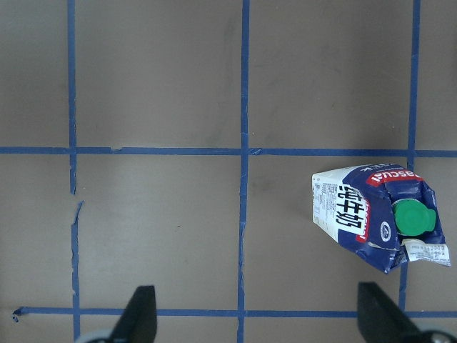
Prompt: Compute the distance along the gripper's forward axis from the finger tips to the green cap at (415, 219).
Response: about 0.128 metres

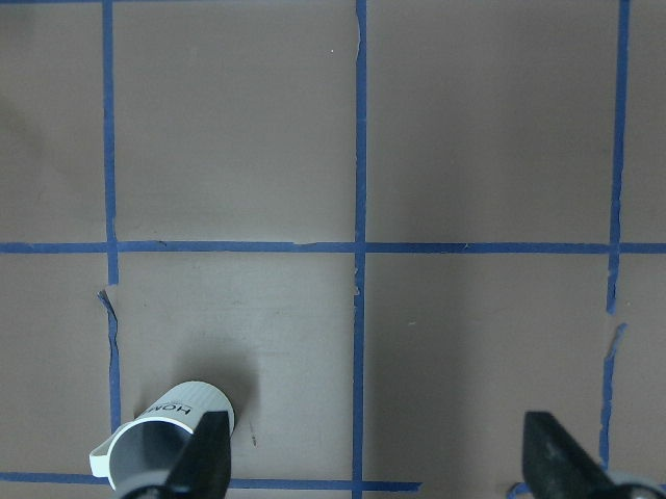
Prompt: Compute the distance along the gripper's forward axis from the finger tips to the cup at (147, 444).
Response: about 0.253 metres

